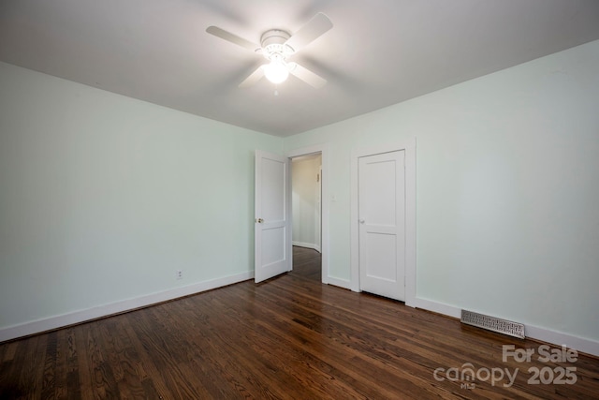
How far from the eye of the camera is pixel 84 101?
2.52m

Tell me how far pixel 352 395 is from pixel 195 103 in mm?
3356

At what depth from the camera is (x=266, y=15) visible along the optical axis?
62.5 inches

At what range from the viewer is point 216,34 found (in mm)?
1457

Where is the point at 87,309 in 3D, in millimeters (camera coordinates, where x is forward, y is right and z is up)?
(2490, -2279, -1177)

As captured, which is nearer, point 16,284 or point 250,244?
point 16,284

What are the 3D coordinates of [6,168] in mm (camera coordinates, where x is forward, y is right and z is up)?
(2139, -2709, 294)

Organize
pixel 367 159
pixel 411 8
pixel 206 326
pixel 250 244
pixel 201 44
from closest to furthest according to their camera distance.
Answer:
pixel 411 8 < pixel 201 44 < pixel 206 326 < pixel 367 159 < pixel 250 244

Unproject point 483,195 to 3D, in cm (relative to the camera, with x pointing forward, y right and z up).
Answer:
(239, 190, 5)

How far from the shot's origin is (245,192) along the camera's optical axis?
3961mm

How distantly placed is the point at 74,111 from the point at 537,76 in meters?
4.58

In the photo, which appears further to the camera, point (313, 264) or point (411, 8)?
point (313, 264)

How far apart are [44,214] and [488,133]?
14.9 ft

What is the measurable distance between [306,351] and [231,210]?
7.98 feet

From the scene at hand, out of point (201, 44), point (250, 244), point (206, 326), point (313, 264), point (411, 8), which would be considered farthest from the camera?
point (313, 264)

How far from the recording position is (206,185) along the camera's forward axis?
3477 millimetres

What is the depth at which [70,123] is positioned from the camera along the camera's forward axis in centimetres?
244

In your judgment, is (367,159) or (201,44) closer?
(201,44)

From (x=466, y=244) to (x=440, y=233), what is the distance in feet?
0.86

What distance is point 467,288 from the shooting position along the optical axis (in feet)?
8.10

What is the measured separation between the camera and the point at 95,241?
2.56 m

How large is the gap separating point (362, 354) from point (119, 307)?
272 cm

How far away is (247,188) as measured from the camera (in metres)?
3.98
